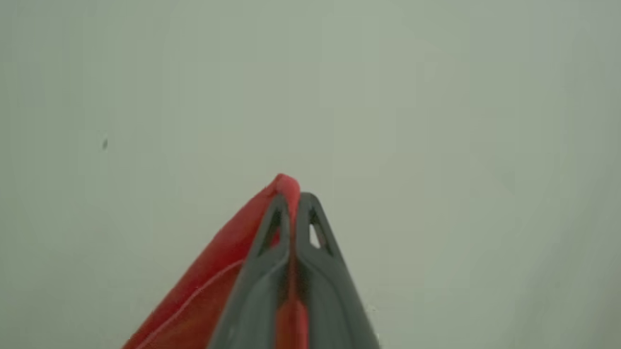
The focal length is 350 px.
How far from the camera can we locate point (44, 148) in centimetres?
32.1

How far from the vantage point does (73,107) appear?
325mm

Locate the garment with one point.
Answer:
(175, 343)

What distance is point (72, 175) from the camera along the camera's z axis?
0.330 metres

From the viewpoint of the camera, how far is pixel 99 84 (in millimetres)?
333

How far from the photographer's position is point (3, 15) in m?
0.241

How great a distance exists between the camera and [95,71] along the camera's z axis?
331 mm
